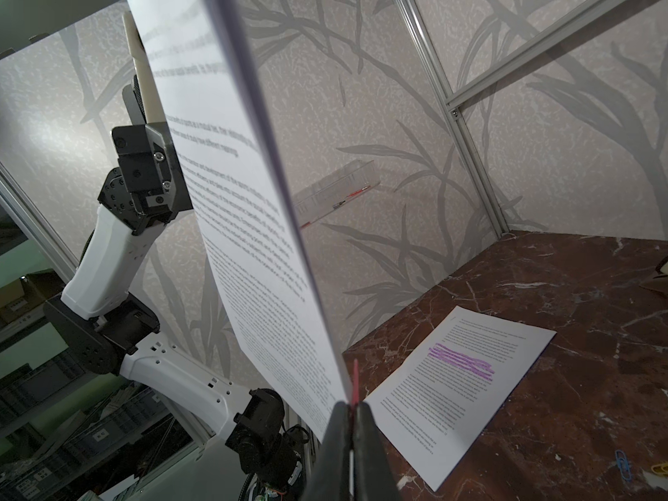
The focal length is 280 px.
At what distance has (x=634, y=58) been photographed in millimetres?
412

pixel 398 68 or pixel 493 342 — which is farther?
pixel 398 68

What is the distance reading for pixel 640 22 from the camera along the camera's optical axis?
38.8 cm

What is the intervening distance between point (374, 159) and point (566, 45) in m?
0.445

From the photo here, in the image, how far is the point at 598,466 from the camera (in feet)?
0.915

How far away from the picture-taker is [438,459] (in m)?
0.381

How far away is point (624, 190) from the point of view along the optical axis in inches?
20.02

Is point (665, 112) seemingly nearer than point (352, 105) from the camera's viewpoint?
Yes

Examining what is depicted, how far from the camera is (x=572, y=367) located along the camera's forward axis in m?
0.377

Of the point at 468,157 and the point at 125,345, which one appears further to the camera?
the point at 468,157

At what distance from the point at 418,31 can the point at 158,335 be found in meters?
0.902

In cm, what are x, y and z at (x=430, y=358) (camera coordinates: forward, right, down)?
(55.4, 19.5, 20.2)

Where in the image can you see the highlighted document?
[465, 382]

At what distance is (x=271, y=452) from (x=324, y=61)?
2.711ft

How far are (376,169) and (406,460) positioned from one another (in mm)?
637

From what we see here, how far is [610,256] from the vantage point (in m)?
0.504

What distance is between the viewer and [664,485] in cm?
24.2

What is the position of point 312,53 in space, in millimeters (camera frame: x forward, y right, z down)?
(741, -54, -479)
